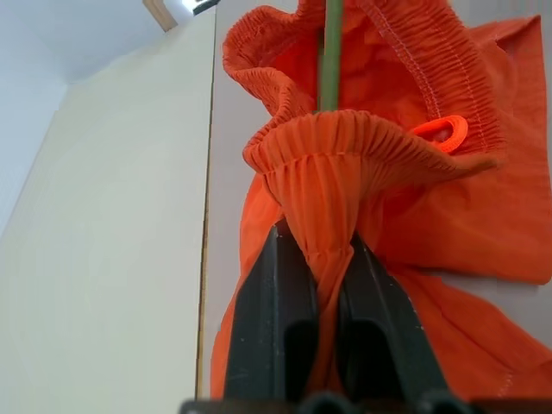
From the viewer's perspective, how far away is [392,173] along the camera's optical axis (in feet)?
0.255

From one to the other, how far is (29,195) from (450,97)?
0.662 metres

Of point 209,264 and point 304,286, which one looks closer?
point 304,286

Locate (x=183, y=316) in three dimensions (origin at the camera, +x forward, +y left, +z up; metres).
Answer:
(0.301, 0.082, -0.098)

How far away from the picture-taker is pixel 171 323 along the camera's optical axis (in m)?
0.303

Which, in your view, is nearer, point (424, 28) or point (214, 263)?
point (424, 28)

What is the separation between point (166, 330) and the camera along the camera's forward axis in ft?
0.987

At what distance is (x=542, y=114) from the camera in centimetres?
20.8

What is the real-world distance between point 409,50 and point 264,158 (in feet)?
0.268

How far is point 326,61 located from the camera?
0.320 ft

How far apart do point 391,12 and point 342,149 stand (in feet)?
0.251

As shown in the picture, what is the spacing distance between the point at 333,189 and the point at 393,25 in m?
0.083

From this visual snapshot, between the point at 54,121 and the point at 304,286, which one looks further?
the point at 54,121

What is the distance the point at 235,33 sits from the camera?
122mm

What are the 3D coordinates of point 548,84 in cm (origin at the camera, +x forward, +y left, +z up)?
(23.0, -18.7, 8.5)

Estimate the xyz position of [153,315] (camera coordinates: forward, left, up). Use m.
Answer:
(0.317, 0.115, -0.102)

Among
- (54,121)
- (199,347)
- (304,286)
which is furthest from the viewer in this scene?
(54,121)

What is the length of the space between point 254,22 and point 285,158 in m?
0.076

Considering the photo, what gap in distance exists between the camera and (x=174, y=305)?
31.2 centimetres

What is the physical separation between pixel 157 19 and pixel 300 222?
780 mm

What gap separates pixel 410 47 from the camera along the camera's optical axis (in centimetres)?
11.7

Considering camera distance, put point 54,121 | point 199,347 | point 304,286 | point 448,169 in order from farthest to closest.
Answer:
point 54,121 → point 199,347 → point 448,169 → point 304,286

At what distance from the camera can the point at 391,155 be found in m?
0.072
